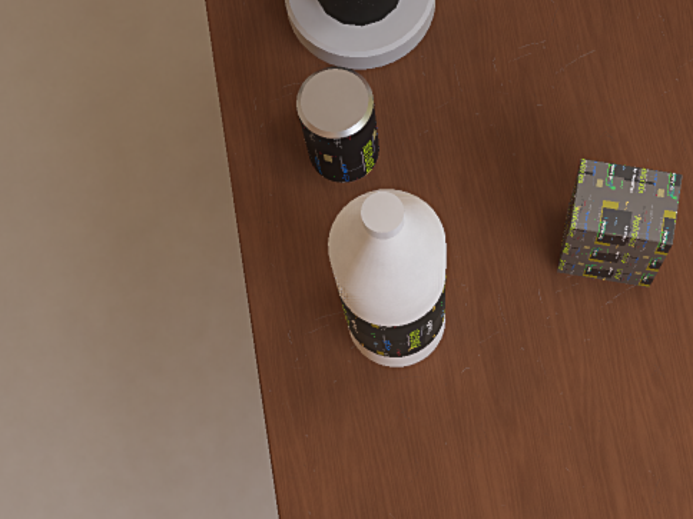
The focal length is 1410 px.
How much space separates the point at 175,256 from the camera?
2.128m

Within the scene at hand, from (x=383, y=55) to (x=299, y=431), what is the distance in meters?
0.358

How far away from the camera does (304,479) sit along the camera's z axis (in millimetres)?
1244

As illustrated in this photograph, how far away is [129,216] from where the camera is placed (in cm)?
215.1

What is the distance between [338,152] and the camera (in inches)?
48.75

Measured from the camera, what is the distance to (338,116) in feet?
3.960

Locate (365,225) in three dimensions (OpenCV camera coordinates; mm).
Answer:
(13, -24, 980)

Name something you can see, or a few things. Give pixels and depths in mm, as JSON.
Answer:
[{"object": "box", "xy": [619, 222], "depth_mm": 1151}, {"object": "bottle", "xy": [390, 275], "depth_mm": 1024}]

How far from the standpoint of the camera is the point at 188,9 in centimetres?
224.2

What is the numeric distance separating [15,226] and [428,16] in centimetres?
102.6

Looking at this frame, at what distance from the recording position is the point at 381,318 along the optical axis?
1095 millimetres

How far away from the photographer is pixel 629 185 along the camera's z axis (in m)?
1.159

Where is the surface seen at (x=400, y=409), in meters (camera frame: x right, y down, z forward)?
(0.048, 0.134, 1.256)
